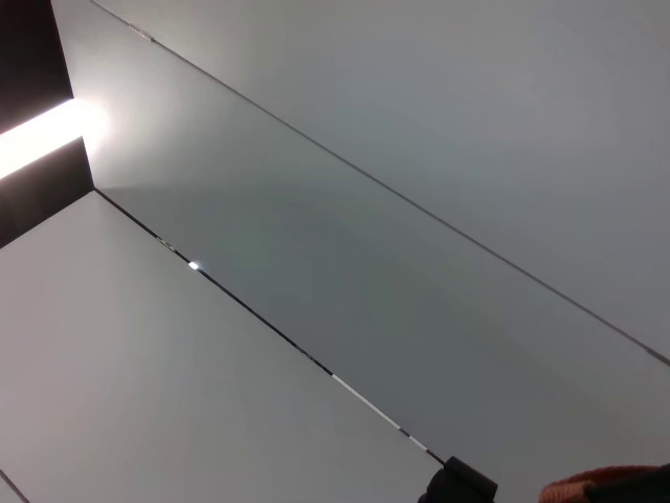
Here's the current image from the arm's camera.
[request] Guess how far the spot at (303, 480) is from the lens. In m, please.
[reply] 0.887 metres
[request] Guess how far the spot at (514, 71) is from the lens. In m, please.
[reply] 0.503 metres
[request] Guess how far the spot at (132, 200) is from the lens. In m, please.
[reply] 1.099 metres
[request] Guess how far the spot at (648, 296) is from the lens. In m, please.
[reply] 0.543 metres
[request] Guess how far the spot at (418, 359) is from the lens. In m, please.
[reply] 0.824 metres
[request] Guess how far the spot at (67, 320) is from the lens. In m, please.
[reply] 1.015 metres
